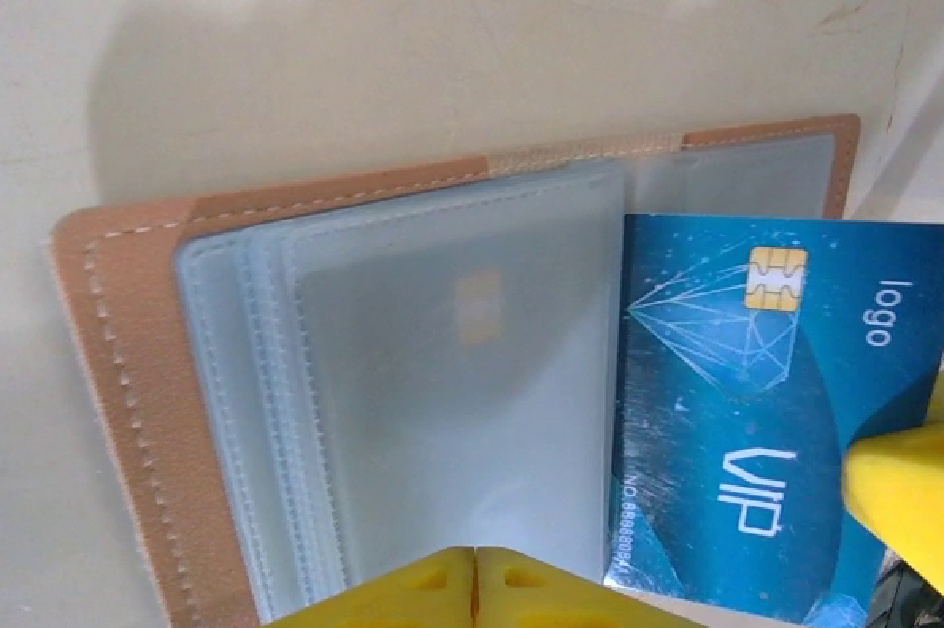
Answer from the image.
Would the fingertips end up beyond the blue card if the gripper moved forward exactly 5 centimetres?
[1] Yes
[2] No
1
Which side should the gripper move toward to increase its distance from the blue card?
[1] left
[2] right
1
In this photo, with respect to the blue card, does the card holder at [116, 411] appear left or right?
[1] left
[2] right
1
